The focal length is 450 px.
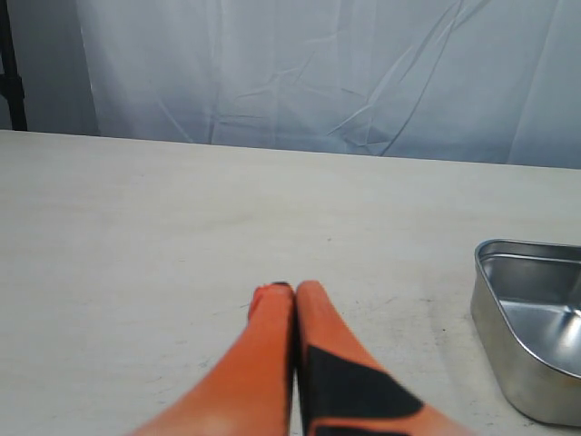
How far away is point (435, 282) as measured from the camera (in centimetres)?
43.1

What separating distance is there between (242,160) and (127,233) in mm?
221

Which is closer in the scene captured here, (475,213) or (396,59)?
(475,213)

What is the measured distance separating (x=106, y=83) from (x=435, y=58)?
0.504m

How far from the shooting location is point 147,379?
317 mm

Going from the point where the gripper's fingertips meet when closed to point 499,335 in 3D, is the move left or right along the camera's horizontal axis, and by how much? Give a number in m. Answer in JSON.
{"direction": "right", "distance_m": 0.157}

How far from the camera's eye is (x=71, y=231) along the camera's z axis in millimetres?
463

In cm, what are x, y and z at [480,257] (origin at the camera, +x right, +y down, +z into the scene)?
(16.3, 5.0, 38.2)

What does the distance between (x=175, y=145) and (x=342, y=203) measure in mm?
275

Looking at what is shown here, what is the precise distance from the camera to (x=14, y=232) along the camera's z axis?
1.487ft

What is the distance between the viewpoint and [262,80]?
693 millimetres

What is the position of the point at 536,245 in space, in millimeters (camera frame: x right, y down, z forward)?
(217, 42, 397)

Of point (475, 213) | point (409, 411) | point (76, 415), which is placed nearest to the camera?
point (409, 411)

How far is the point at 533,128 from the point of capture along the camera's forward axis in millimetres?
721

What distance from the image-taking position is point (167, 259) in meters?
0.433

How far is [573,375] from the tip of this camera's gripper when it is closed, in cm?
24.5

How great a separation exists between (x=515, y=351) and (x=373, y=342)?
0.331ft

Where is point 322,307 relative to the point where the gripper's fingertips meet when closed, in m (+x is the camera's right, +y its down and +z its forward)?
(0.006, -0.007, -0.020)

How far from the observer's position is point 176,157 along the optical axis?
2.077 ft

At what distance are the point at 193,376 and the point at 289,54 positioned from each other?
49.5 cm

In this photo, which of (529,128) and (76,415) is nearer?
(76,415)

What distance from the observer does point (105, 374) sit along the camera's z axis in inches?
12.54

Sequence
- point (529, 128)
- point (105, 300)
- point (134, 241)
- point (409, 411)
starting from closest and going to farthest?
1. point (409, 411)
2. point (105, 300)
3. point (134, 241)
4. point (529, 128)

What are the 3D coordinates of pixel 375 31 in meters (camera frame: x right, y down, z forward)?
(0.126, -0.242, 0.653)

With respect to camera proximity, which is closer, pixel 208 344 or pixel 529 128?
pixel 208 344

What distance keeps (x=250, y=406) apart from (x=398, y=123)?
2.297ft

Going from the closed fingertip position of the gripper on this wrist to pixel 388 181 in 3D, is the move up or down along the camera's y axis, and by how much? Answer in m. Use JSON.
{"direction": "up", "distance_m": 0.055}
